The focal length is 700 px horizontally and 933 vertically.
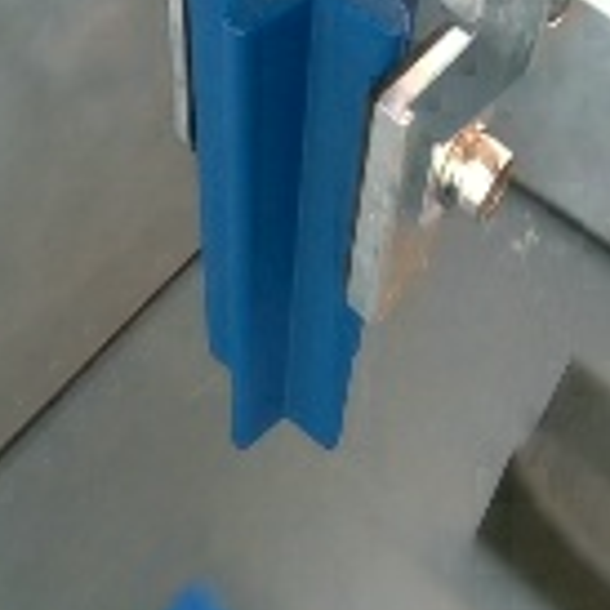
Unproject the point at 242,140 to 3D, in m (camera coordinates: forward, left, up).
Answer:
(0.119, 0.011, 0.021)

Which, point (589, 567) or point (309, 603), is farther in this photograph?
point (309, 603)

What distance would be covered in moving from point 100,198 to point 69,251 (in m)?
0.036

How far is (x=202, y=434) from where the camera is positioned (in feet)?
1.506

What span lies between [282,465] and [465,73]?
1.195 feet

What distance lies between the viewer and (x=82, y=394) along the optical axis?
0.467m

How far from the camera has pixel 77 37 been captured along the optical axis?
46.9 cm

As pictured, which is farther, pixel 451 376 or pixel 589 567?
pixel 451 376

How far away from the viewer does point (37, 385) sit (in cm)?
45.1

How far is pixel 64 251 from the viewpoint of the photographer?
46.2 centimetres

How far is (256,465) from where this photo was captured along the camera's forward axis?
0.451 metres

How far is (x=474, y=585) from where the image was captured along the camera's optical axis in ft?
1.389

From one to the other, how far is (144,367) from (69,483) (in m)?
0.081

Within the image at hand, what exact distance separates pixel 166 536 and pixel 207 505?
0.029 m

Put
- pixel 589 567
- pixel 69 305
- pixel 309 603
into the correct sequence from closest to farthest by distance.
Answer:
pixel 589 567 < pixel 309 603 < pixel 69 305

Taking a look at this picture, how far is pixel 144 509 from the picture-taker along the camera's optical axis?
1.410 feet

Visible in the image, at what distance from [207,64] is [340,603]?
0.332 metres

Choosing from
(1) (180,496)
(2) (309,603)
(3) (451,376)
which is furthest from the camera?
(3) (451,376)

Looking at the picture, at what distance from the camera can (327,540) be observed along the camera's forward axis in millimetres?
430

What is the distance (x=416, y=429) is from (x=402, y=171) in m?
0.379

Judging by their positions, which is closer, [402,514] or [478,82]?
[478,82]

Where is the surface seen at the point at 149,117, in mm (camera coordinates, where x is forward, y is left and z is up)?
(502, 114, 102)

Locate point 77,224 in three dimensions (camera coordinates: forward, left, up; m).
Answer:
(0.468, 0.156, 0.041)
